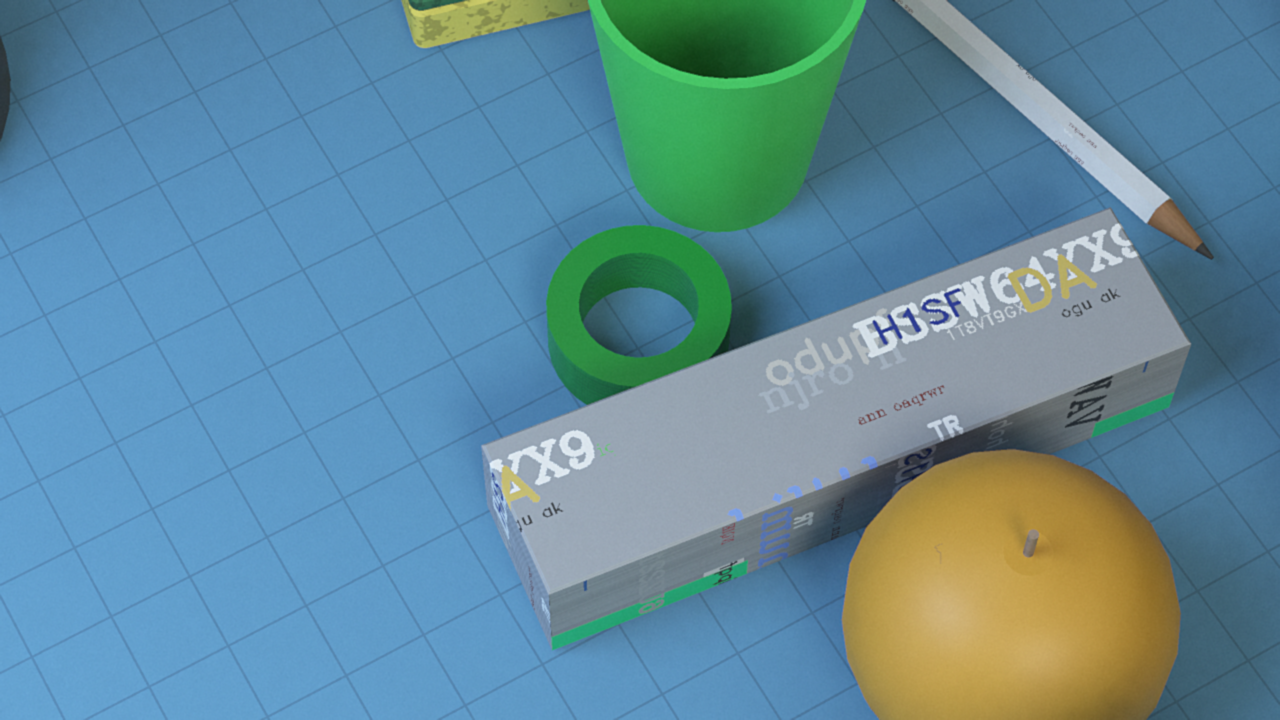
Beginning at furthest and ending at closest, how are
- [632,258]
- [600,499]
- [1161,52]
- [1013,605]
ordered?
1. [1161,52]
2. [632,258]
3. [600,499]
4. [1013,605]

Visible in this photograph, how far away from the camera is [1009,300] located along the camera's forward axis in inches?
30.07

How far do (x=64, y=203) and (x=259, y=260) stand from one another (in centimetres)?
5.8

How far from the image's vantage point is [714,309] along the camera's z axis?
2.569ft

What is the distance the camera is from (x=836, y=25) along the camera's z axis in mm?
776

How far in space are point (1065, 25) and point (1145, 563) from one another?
0.688 feet

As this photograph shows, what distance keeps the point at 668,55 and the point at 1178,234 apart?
0.15 m

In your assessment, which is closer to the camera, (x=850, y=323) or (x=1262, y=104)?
(x=850, y=323)

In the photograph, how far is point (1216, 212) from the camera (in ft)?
2.69

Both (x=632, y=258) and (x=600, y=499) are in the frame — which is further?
(x=632, y=258)

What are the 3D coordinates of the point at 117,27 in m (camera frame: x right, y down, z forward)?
(-0.151, -0.096, 0.848)

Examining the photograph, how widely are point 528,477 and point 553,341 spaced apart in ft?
0.18

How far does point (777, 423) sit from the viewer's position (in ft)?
2.45

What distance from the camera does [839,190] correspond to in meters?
0.82

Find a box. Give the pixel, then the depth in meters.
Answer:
(828, 424), 0.747 meters

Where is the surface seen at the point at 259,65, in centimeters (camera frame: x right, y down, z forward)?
(-10.9, -8.4, 84.2)

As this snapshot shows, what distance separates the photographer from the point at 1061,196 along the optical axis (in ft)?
2.70

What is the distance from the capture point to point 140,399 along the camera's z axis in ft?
2.60
